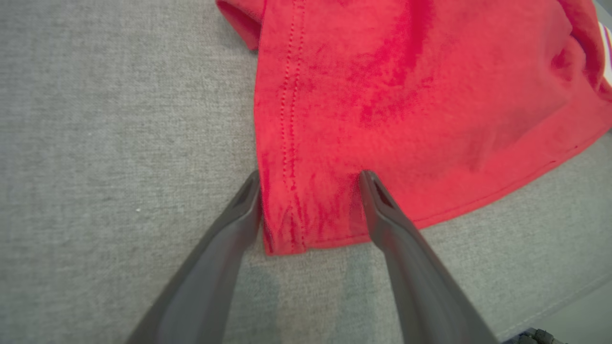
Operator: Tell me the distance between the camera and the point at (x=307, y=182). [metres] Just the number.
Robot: 0.099
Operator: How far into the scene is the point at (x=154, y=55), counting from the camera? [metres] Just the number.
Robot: 0.103
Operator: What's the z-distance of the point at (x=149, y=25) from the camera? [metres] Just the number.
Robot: 0.106
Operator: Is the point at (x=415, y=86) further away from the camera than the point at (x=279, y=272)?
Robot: yes
